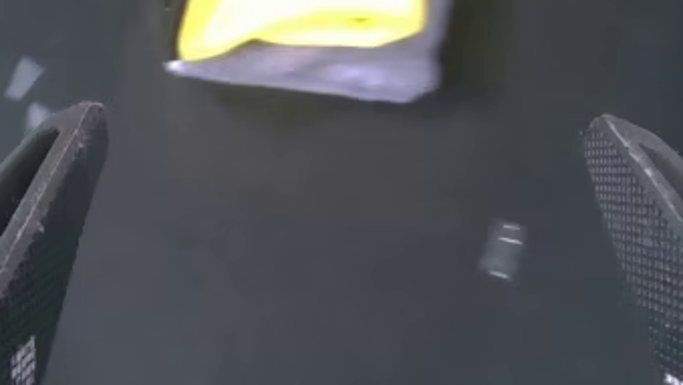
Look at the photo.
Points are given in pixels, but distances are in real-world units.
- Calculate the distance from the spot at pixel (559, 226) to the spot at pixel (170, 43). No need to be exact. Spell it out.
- twenty-three centimetres
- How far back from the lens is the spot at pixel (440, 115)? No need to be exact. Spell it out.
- thirty-eight centimetres
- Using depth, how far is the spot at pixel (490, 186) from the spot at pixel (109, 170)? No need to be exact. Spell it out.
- twenty-four centimetres
